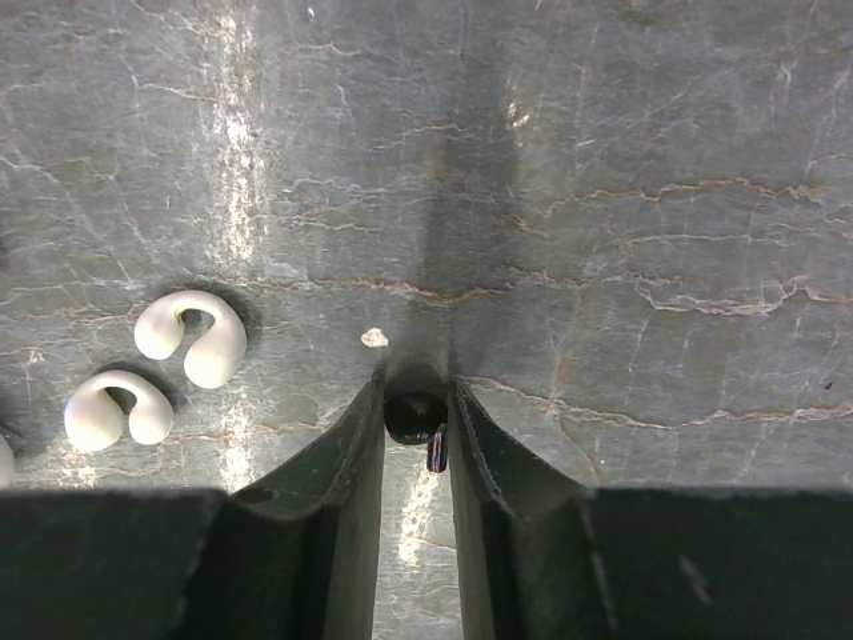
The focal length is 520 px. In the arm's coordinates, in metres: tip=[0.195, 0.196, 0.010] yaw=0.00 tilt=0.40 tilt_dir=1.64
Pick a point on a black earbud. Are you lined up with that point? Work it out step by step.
Black earbud: pixel (416, 418)
Spot straight below the gripper: (417, 393)
Gap right in the image ≈ -0.001 m
Gap up in the image ≈ -0.006 m
Image right, in the arm's axes = (cos(yaw), sin(yaw)) = (cos(0.00), sin(0.00)) = (1.000, 0.000)
Image up, in the arm's axes = (-sin(yaw), cos(yaw)) = (0.000, 1.000)
Move = gap right × image right + gap up × image up = -0.001 × (1.000, 0.000) + (-0.006) × (0.000, 1.000) = (-0.001, -0.006) m
Goal = tip + move = (0.195, 0.196) + (-0.001, -0.006) = (0.194, 0.190) m
Length of the move = √((-0.001)² + (-0.006)²) = 0.006 m
Lined up (within 0.02 m)? 0.006 < 0.02, so yes
